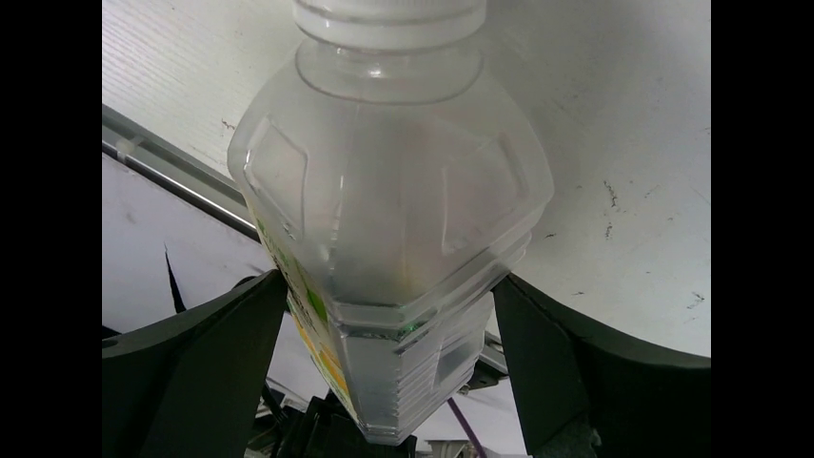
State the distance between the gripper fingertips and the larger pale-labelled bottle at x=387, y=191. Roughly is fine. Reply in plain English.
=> The larger pale-labelled bottle at x=387, y=191 sits 5 cm from the gripper's fingertips.
